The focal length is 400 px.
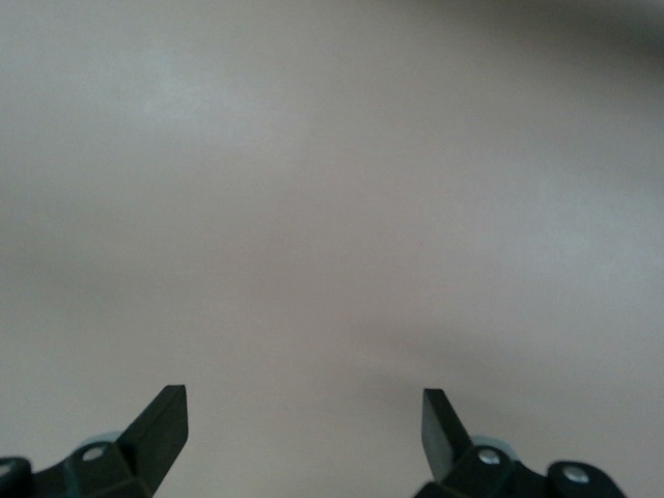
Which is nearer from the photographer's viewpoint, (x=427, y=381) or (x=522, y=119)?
(x=522, y=119)

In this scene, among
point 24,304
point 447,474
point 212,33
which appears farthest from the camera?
point 24,304

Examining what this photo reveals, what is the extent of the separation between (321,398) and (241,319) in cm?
14.2

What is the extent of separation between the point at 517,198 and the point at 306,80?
28.4cm

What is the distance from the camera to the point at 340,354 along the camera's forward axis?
49.9cm

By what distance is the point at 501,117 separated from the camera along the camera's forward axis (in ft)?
1.527

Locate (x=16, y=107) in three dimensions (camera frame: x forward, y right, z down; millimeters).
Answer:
(468, -374, -168)

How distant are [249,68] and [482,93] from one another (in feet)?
0.891

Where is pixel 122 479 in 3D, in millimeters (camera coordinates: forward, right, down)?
(97, -52, 56)

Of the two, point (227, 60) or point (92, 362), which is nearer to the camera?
point (227, 60)

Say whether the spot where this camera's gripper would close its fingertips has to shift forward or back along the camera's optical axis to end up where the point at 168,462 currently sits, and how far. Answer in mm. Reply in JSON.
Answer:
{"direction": "back", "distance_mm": 29}

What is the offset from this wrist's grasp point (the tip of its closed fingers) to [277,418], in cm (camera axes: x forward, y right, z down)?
(34.5, -6.2, 15.4)

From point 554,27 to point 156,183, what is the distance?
1.626ft

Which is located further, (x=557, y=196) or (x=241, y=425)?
(x=241, y=425)

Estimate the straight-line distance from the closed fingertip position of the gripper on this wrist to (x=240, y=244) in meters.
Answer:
0.343

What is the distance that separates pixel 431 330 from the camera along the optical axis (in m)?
0.495

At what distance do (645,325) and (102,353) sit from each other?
67.9cm

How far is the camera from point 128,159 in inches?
18.64

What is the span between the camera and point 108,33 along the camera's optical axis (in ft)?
1.502

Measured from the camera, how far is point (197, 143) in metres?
0.471

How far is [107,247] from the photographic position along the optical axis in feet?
1.594

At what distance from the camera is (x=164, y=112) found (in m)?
0.467

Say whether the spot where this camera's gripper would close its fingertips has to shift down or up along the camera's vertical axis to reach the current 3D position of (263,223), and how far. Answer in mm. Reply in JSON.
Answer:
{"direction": "up", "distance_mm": 92}

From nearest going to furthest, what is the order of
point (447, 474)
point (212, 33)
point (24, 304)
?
1. point (447, 474)
2. point (212, 33)
3. point (24, 304)

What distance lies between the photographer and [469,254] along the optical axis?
0.484 metres

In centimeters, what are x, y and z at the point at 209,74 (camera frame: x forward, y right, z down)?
(46.2, -14.5, -20.4)

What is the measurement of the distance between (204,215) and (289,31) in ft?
0.768
